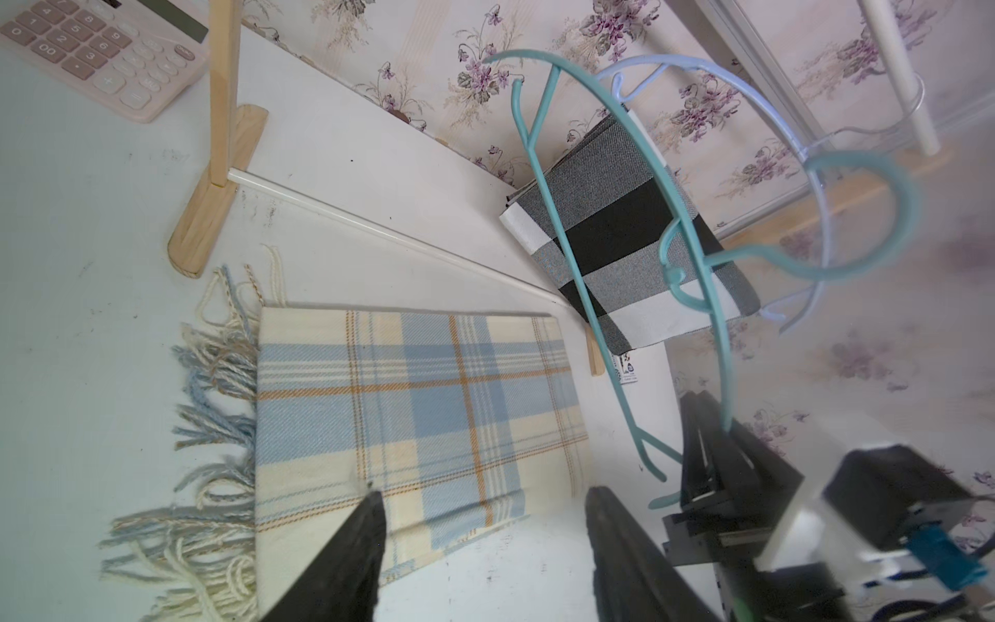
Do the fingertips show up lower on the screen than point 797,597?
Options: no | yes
no
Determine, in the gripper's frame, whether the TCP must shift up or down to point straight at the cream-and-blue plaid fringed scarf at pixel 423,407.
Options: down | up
down
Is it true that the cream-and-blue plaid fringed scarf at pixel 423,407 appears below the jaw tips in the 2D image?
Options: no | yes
no
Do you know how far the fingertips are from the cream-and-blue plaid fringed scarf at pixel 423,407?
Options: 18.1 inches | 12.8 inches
12.8 inches
